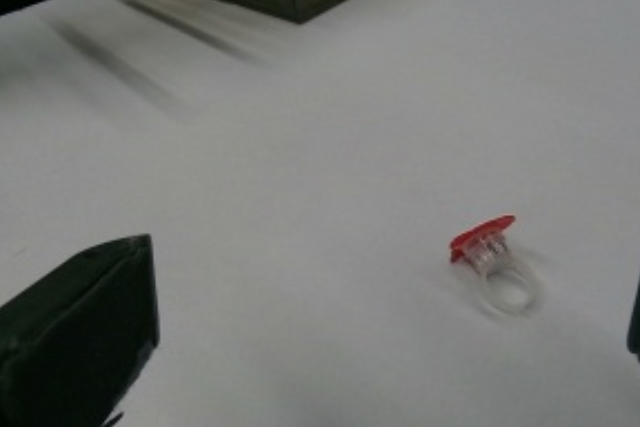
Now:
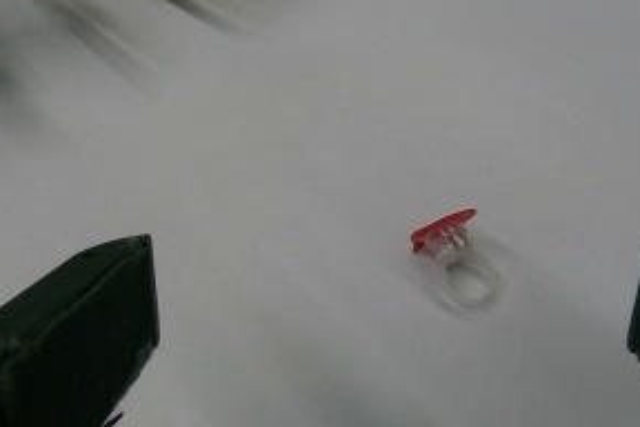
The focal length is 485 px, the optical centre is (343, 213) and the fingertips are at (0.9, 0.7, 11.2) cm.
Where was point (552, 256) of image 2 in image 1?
[591, 263]
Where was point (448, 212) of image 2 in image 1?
[486, 219]
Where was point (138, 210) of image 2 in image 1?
[174, 225]
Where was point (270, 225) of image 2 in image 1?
[303, 238]
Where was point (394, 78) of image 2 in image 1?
[421, 102]
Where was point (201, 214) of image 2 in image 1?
[234, 228]
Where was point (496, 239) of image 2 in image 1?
[532, 247]
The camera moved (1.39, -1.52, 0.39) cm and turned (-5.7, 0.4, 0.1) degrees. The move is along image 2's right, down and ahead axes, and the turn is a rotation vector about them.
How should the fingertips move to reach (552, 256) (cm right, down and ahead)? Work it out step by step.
Match in image 1: (591, 263)
Lens distortion: small
Corrected for the turn = (591, 263) rotated by (5.7, -0.4, -0.1) degrees = (586, 214)
Shift in y = 214 − 256 = -42 px
Pixels from centre = 214 − 213 = 1 px
Depth = (focal length × move down − pixels from centre × move ahead) ÷ shift = (485 × (-1.52) − 1 × 0.39) ÷ (-42) = (-737.2 − 0.39) ÷ (-42) = -737.59 ÷ (-42) = 17.6 cm
Right of the camera = (x − centre x) × depth ÷ focal length = (552 − 343) × 17.6 ÷ 485 = 7.6 cm
Down from the camera = (y − centre y) × depth ÷ focal length = (256 − 213) × 17.6 ÷ 485 = 1.6 cm
From the fingertips = (right, down, depth) − fingertips = (7.6, 1.6, 17.6) − (0.9, 0.7, 11.2) = (6.7, 0.9, 6.4) cm
Is that point where the fingertips would close? no
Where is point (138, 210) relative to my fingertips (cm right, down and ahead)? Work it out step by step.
Match in image 1: (174, 225)
Lens distortion: small
Corrected for the turn = (174, 225) rotated by (5.7, -0.4, -0.1) degrees = (170, 177)
Shift in y = 177 − 210 = -33 px
Pixels from centre = 177 − 213 = -36 px
Depth = (focal length × move down − pixels from centre × move ahead) ÷ shift = (485 × (-1.52) − (-36) × 0.39) ÷ (-33) = (-737.2 − (-14.04)) ÷ (-33) = -723.16 ÷ (-33) = 21.9 cm
Right of the camera = (x − centre x) × depth ÷ focal length = (138 − 343) × 21.9 ÷ 485 = -9.3 cm
Down from the camera = (y − centre y) × depth ÷ focal length = (210 − 213) × 21.9 ÷ 485 = -0.1 cm
From the fingertips = (right, down, depth) − fingertips = (-9.3, -0.1, 21.9) − (0.9, 0.7, 11.2) = (-10.2, -0.8, 10.7) cm
Is that point where the fingertips would close? no
